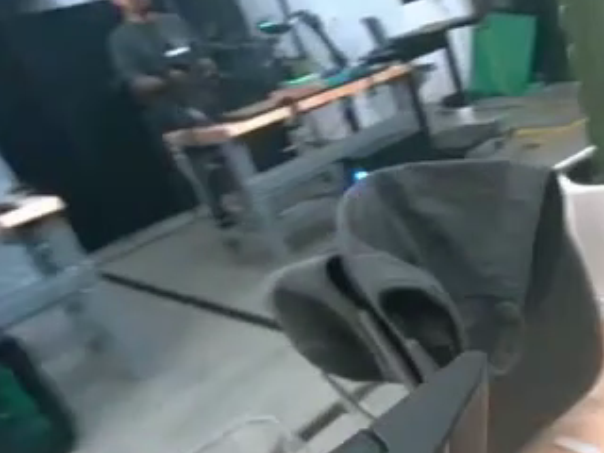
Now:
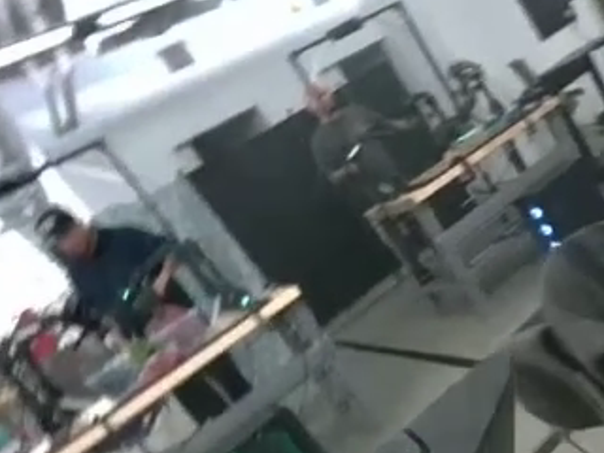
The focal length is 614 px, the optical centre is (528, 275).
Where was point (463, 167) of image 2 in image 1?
[291, 110]
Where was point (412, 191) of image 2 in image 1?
[227, 123]
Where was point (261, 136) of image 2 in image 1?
[42, 15]
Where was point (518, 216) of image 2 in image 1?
[340, 176]
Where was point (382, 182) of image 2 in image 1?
[192, 105]
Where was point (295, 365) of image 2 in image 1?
[39, 289]
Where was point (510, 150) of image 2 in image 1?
[346, 107]
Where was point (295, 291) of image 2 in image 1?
[54, 204]
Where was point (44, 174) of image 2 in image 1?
out of view
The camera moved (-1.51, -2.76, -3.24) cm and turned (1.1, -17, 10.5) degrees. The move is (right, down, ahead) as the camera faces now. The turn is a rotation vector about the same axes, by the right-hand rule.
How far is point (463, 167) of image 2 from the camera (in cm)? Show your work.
Match in image 1: (291, 110)
Lens distortion: small
Corrected for the turn = (291, 110) rotated by (-1.1, 17, -10.5) degrees = (461, 160)
Parallax in y = 160 - 167 = -7 px, too small to triangulate
Depth: about 351.6 cm
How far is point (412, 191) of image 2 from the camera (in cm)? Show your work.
Match in image 1: (227, 123)
Lens distortion: small
Corrected for the turn = (227, 123) rotated by (-1.1, 17, -10.5) degrees = (411, 185)
Parallax in y = 185 - 191 = -6 px, too small to triangulate
Depth: about 354.9 cm
